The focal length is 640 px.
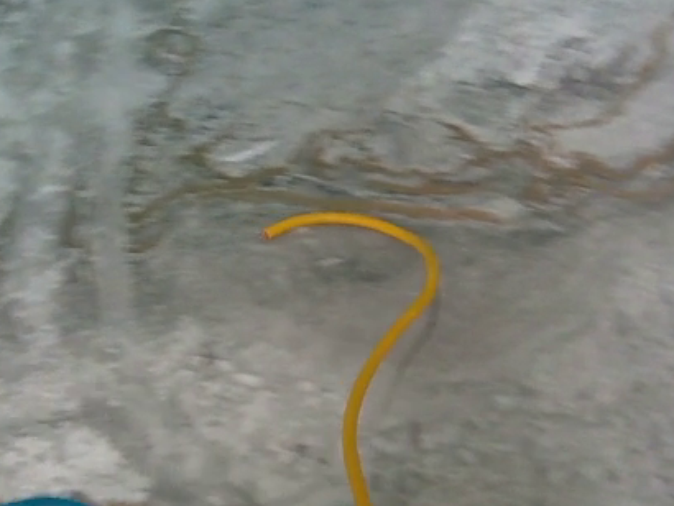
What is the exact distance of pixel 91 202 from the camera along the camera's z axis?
12.2 cm

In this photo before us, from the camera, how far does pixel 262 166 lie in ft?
0.389

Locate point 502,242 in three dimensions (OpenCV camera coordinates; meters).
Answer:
(0.028, -0.002, 0.107)

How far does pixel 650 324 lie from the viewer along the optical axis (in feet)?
0.325

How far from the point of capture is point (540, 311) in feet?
0.337

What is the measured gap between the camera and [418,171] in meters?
0.113

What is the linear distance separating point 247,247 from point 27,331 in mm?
43

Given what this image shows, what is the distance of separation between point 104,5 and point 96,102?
2.2 cm

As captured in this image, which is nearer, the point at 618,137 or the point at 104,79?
the point at 618,137

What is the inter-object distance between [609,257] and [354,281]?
0.139ft

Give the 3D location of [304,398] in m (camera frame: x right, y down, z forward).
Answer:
(-0.005, 0.024, 0.105)

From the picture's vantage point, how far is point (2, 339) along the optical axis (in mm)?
117

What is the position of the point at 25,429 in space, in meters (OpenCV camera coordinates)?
(-0.054, 0.031, 0.111)

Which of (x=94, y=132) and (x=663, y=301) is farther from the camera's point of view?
(x=94, y=132)

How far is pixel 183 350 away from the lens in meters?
0.111

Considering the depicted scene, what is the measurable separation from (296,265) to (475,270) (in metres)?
0.031

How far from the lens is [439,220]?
0.361 ft

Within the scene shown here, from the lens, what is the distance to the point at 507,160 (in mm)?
111

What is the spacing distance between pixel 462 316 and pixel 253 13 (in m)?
0.071

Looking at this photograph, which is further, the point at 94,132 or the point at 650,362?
the point at 94,132

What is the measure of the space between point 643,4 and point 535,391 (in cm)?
7.3
